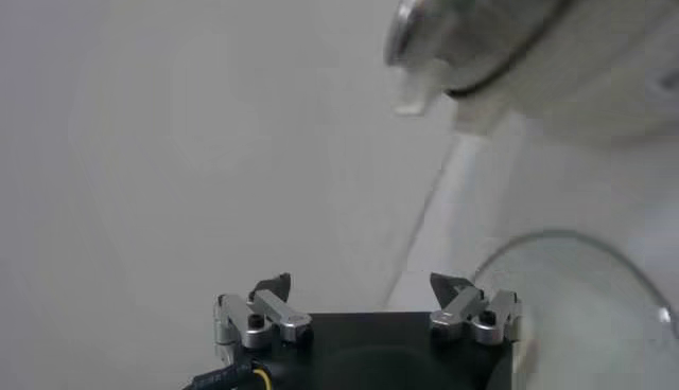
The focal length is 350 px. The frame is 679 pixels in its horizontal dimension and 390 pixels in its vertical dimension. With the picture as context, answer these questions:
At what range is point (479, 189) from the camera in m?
0.533

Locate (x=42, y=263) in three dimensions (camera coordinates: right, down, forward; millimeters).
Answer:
(-567, 123, 651)

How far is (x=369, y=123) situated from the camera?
0.660 metres

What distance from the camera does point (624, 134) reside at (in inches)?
11.21

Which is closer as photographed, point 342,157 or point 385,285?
point 342,157

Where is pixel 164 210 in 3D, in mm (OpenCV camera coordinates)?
(-335, 23, 653)

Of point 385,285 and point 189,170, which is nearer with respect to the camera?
point 189,170

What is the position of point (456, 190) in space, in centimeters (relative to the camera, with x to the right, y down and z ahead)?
(19.7, -1.4, 60.3)

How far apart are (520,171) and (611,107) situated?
0.628ft

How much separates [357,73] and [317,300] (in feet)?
1.485

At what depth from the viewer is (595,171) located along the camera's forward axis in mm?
330

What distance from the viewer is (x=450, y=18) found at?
0.229 meters

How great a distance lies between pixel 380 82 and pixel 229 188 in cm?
34.5

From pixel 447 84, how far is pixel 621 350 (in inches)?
9.48

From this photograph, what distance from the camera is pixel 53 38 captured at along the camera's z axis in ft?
1.899

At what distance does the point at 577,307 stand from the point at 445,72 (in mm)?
231

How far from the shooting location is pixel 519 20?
0.219 metres

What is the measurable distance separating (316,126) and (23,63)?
1.648ft

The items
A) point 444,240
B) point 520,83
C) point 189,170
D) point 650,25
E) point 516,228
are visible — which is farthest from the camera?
point 189,170

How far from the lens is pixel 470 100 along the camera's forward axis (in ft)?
1.023

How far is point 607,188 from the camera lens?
12.28 inches

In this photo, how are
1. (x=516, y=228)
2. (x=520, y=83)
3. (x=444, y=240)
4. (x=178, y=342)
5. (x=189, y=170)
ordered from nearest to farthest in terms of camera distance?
1. (x=520, y=83)
2. (x=516, y=228)
3. (x=444, y=240)
4. (x=189, y=170)
5. (x=178, y=342)

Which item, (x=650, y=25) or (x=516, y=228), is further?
(x=516, y=228)
